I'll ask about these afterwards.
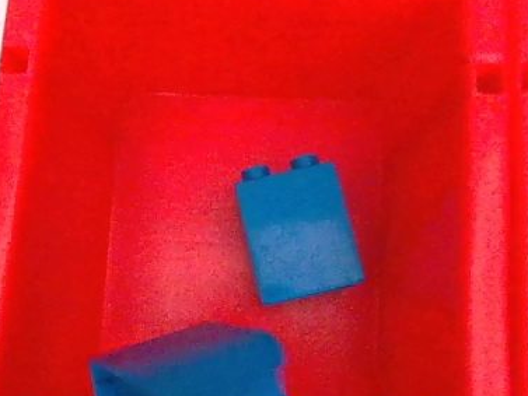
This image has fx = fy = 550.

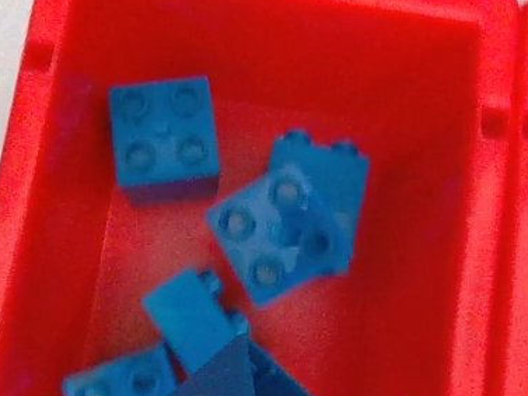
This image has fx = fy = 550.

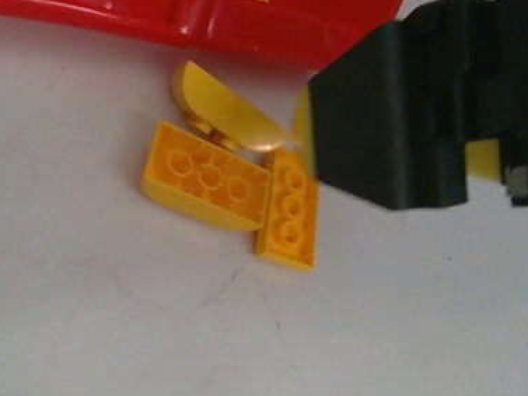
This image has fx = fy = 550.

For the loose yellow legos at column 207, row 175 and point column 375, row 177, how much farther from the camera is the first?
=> 82 millimeters
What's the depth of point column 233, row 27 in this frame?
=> 279 millimeters
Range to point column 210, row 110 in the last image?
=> 266 millimeters
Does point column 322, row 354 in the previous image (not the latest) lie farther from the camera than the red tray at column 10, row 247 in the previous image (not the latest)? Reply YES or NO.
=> YES
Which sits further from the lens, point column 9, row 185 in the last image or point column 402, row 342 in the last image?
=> Point column 402, row 342 in the last image
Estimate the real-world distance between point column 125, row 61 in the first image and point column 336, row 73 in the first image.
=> 68 millimeters
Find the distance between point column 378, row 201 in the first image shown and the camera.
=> 201 millimeters
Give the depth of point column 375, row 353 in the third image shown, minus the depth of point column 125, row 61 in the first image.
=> 145 millimeters
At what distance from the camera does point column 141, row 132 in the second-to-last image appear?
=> 169 millimeters
